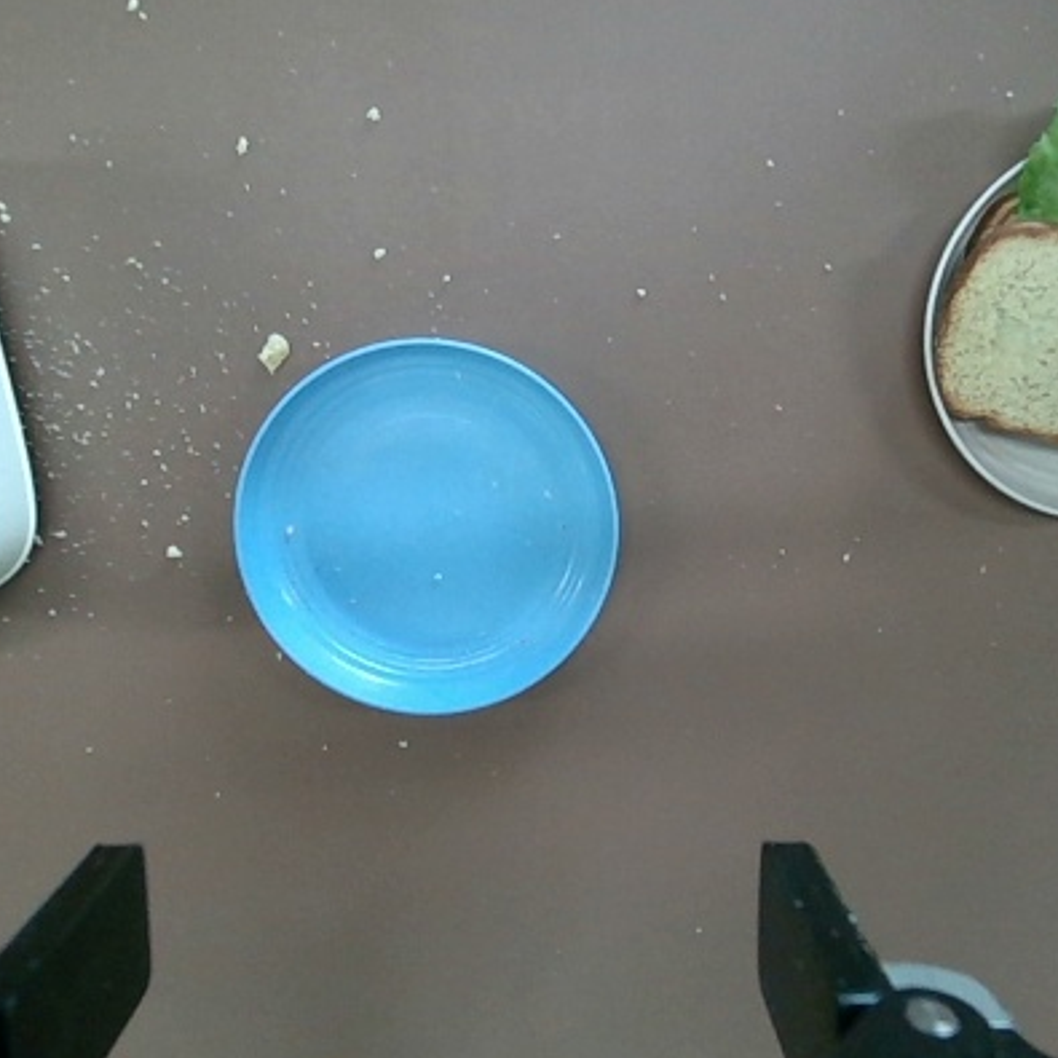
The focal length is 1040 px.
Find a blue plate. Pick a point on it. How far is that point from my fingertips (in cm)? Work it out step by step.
Where the fingertips would meet: pixel (457, 864), depth ≈ 16.4 cm
Blue plate: pixel (427, 526), depth ≈ 55.5 cm
Forward = object depth - fingertip depth = 55.5 - 16.4 = 39.1 cm
Right of the fingertips ≈ -4.1 cm
Down from the fingertips ≈ -3.3 cm
Distance = √(forward² + right² + down²) = √(39.1² + (-4.1)² + (-3.3)²) = 39.5 cm
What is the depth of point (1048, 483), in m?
0.550
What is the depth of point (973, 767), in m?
0.585
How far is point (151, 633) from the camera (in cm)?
56.9
